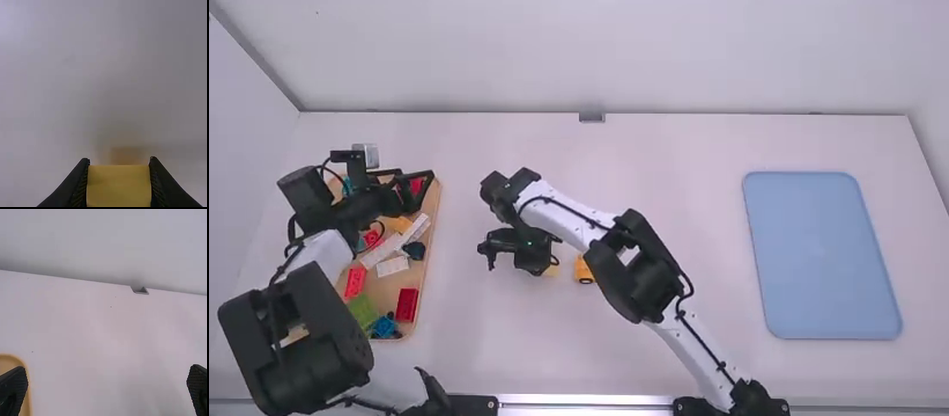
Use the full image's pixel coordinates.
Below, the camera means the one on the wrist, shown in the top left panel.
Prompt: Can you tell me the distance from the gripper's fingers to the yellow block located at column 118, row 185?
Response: 1.2 cm

